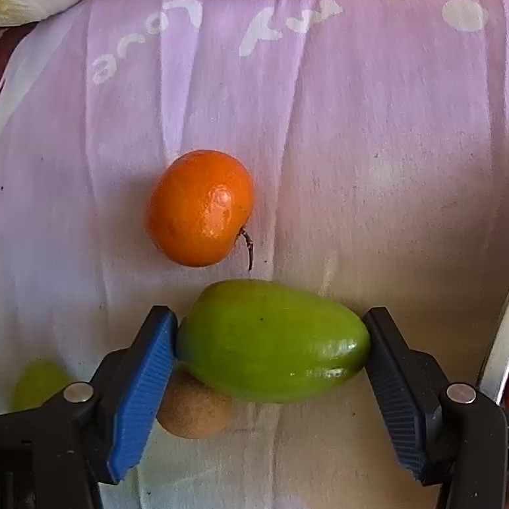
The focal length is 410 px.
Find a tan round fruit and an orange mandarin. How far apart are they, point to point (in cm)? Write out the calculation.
Tan round fruit: at (194, 406), depth ≈ 11.2 cm
Orange mandarin: at (202, 215), depth ≈ 11.2 cm
Gap across the image ≈ 5.9 cm
Depth gap = 11.2 - 11.2 = 0.0 cm
Total distance = √(gap across the image² + depth gap²) = √(5.9² + 0.0²) = 5.9 cm
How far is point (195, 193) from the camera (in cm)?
11.2
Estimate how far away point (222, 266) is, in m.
0.13
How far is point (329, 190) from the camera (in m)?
0.13
